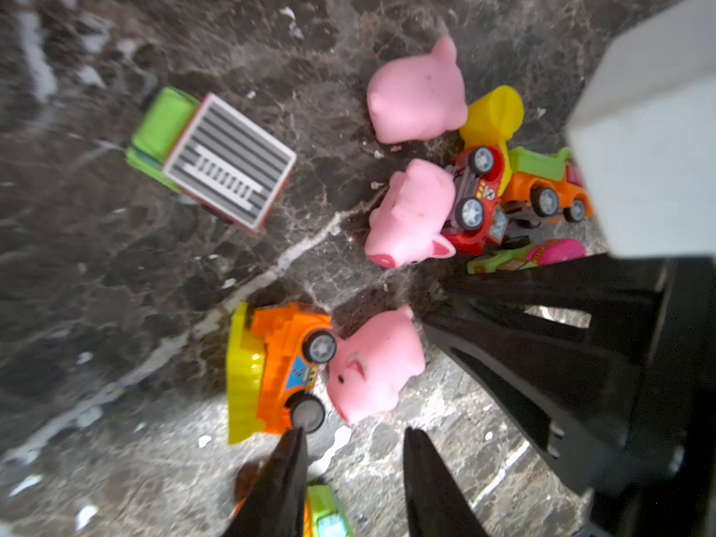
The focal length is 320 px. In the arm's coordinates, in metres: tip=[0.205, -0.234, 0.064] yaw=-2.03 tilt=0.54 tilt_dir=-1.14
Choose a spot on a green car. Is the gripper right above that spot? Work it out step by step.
Green car: at (174, 107)
Going straight down, the gripper lands at: (327, 397)
Error right in the picture: about -0.048 m
Error up in the picture: about 0.093 m
Picture right, in the arm's axes = (cos(yaw), sin(yaw)) = (cos(-2.03), sin(-2.03)) = (-0.443, -0.896)
Picture up, in the arm's axes = (-sin(yaw), cos(yaw)) = (0.896, -0.443)
Move = error right * picture right + error up * picture up = -0.048 * (-0.443, -0.896) + 0.093 * (0.896, -0.443) = (0.105, 0.002) m
Target = tip + move = (0.205, -0.234) + (0.105, 0.002) = (0.310, -0.232) m
Distance to move = sqrt(0.105^2 + 0.002^2) = 0.105 m
Lined up (within 0.02 m)? 0.105 >= 0.02, so no
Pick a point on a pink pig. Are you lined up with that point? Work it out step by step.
Pink pig: at (374, 363)
Going straight down, the gripper lands at: (327, 397)
Error right in the picture: about 0.017 m
Error up in the picture: about 0.013 m
Picture right, in the arm's axes = (cos(yaw), sin(yaw)) = (cos(-2.03), sin(-2.03)) = (-0.443, -0.896)
Picture up, in the arm's axes = (-sin(yaw), cos(yaw)) = (0.896, -0.443)
Move = error right * picture right + error up * picture up = 0.017 * (-0.443, -0.896) + 0.013 * (0.896, -0.443) = (0.004, -0.021) m
Target = tip + move = (0.205, -0.234) + (0.004, -0.021) = (0.209, -0.255) m
Distance to move = sqrt(0.004^2 + (-0.021)^2) = 0.021 m
Lined up (within 0.02 m)? 0.021 >= 0.02, so no
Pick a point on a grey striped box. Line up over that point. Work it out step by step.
Grey striped box: at (227, 164)
Going straight down, the gripper lands at: (327, 397)
Error right in the picture: about -0.034 m
Error up in the picture: about 0.078 m
Picture right, in the arm's axes = (cos(yaw), sin(yaw)) = (cos(-2.03), sin(-2.03)) = (-0.443, -0.896)
Picture up, in the arm's axes = (-sin(yaw), cos(yaw)) = (0.896, -0.443)
Move = error right * picture right + error up * picture up = -0.034 * (-0.443, -0.896) + 0.078 * (0.896, -0.443) = (0.085, -0.004) m
Target = tip + move = (0.205, -0.234) + (0.085, -0.004) = (0.290, -0.238) m
Distance to move = sqrt(0.085^2 + (-0.004)^2) = 0.085 m
Lined up already (within 0.02 m)? 0.085 >= 0.02, so no
